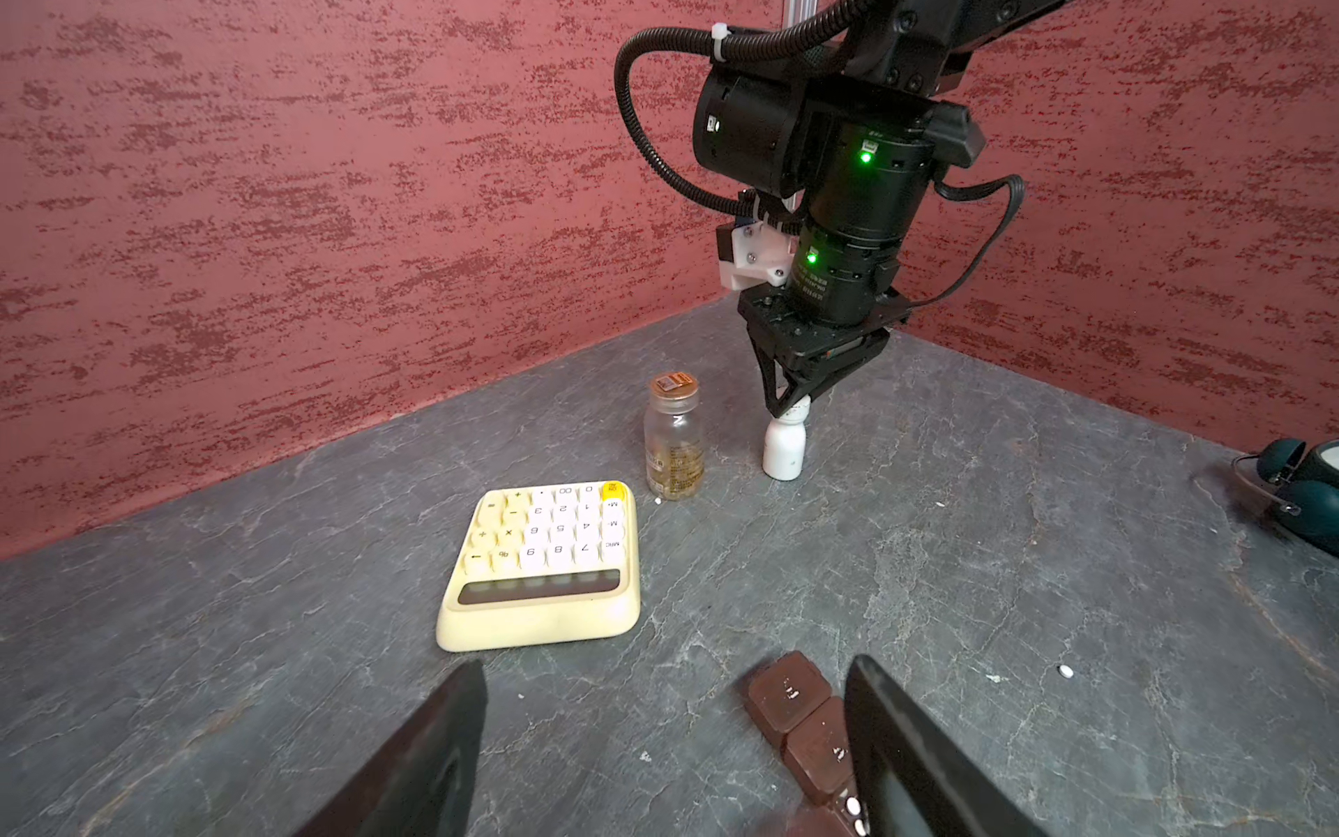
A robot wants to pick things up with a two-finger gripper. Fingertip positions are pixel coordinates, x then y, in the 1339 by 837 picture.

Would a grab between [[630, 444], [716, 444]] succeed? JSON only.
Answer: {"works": false, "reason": "misses"}

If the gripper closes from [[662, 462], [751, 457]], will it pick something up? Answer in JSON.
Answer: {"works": false, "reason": "misses"}

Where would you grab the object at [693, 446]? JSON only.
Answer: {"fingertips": [[632, 421], [713, 420]]}

